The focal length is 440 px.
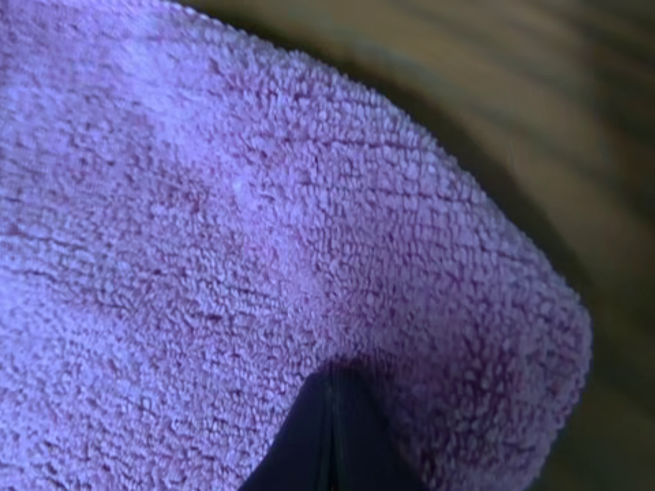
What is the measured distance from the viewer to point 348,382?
3.38 inches

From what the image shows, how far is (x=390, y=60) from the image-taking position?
9.6 cm

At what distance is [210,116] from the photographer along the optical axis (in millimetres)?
99

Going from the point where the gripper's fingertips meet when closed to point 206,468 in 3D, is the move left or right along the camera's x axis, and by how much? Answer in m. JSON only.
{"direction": "left", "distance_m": 0.026}

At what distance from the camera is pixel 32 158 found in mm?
107

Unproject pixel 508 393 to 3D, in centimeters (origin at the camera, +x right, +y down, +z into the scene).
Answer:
(3.6, 3.0, 8.9)

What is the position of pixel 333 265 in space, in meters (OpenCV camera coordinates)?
(0.001, 0.004, 0.095)

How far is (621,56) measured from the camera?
9.0 centimetres

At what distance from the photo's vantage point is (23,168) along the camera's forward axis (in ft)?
0.35

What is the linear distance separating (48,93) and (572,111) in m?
0.12

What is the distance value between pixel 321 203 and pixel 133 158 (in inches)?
1.84

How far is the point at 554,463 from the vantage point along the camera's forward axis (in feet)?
0.30

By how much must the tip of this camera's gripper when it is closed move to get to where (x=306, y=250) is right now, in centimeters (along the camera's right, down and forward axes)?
(-0.4, -3.3, 0.1)

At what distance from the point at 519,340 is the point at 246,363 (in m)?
0.06

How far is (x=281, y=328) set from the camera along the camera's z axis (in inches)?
3.79

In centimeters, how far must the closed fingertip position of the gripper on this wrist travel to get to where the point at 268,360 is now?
1.6

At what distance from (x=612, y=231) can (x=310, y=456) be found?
75 mm

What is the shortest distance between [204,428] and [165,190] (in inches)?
2.14

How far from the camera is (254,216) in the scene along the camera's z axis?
98 mm

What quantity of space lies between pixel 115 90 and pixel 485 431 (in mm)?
112

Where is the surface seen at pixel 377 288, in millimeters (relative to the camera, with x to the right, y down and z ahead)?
(10, 9, 93)
